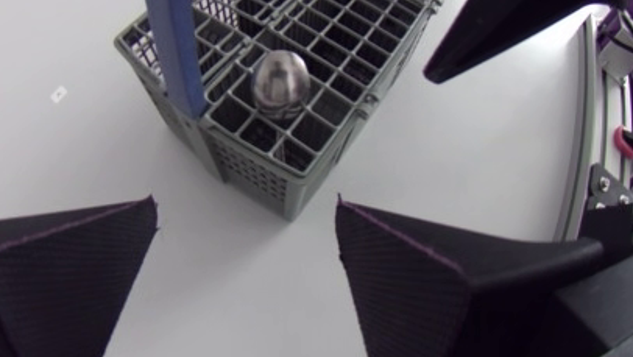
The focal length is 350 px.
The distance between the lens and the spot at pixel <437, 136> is 31.9 cm.
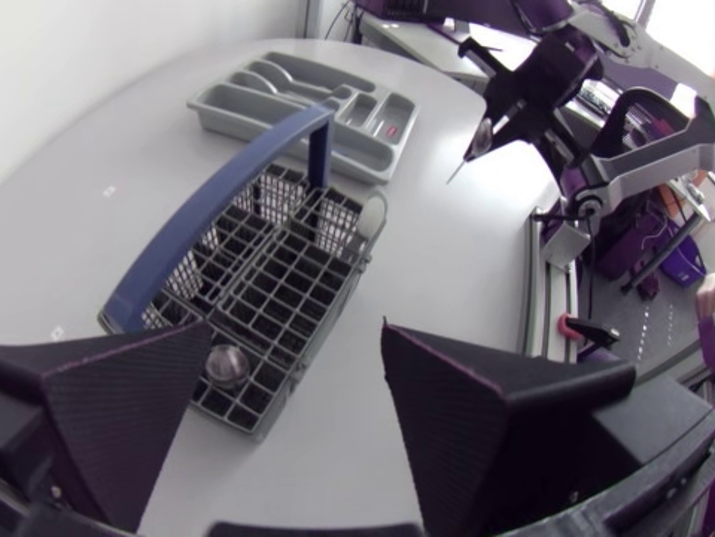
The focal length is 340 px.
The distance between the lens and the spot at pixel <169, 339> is 7.8 cm.
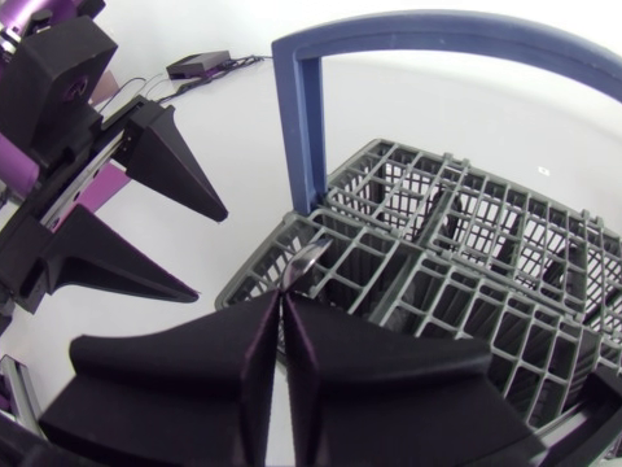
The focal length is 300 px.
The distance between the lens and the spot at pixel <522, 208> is 13.5 cm.
